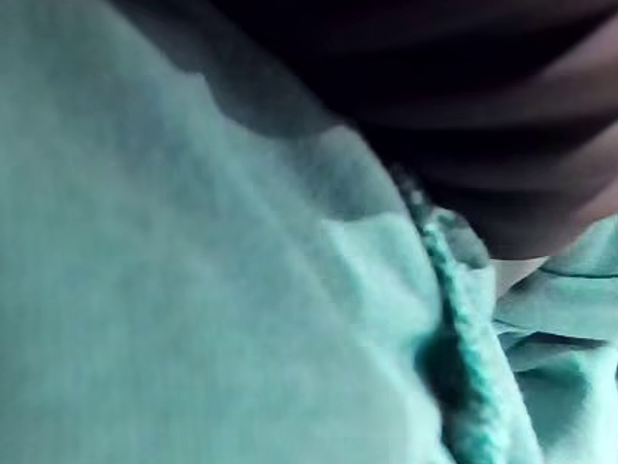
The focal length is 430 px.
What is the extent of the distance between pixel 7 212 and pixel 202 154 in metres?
0.023

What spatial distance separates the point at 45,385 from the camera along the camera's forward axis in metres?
0.042

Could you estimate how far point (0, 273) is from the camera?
0.140 feet

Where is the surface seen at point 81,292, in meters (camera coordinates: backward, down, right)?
(-0.045, 0.007, -0.026)

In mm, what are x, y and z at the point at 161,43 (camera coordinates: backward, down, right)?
(-52, -23, -18)

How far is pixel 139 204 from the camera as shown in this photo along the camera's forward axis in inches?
1.97

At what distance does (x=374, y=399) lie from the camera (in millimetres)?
54

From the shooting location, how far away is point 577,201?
0.075 m

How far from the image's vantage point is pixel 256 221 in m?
0.054

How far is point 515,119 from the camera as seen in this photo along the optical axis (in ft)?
0.229

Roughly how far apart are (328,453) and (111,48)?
0.179 ft

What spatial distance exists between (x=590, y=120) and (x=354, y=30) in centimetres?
3.7

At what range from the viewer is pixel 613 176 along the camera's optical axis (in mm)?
69

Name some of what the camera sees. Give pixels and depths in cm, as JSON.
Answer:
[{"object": "cloth", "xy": [113, 292], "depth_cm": 4.7}]
